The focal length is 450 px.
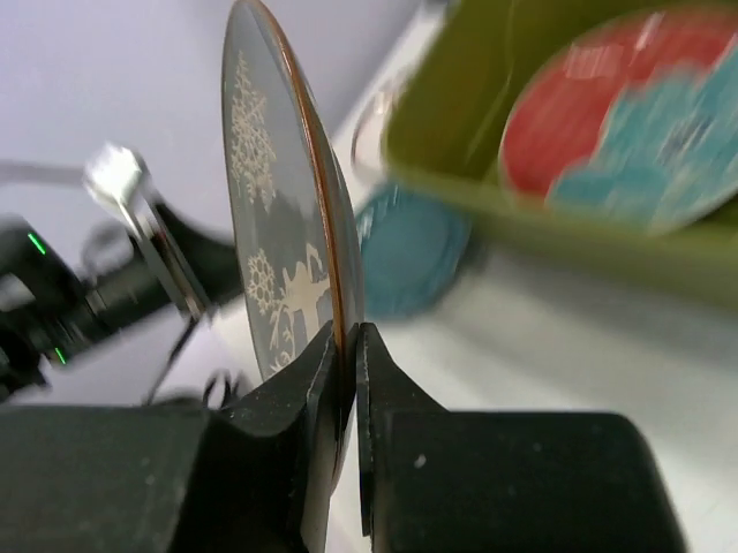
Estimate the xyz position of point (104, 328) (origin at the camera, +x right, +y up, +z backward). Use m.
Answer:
(-0.215, -0.037, -0.364)

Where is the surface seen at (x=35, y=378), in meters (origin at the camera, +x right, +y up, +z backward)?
(-0.270, -0.077, -0.361)

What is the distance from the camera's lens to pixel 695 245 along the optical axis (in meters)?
0.21

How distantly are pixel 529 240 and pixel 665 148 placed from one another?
14.7 cm

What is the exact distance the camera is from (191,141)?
2.339ft

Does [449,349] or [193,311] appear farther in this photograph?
[449,349]

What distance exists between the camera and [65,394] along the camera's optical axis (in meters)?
0.76

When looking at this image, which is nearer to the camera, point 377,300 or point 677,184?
point 677,184

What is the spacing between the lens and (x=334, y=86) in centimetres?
80.2

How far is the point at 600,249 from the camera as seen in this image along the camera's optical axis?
0.963 feet

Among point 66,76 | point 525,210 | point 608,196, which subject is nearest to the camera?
point 525,210

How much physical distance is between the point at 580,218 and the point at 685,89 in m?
0.24

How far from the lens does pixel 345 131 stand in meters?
0.80

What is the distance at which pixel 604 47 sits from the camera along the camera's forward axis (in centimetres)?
42.5

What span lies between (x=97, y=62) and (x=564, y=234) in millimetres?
648

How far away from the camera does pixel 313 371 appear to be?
0.327 feet

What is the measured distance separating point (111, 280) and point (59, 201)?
393 millimetres
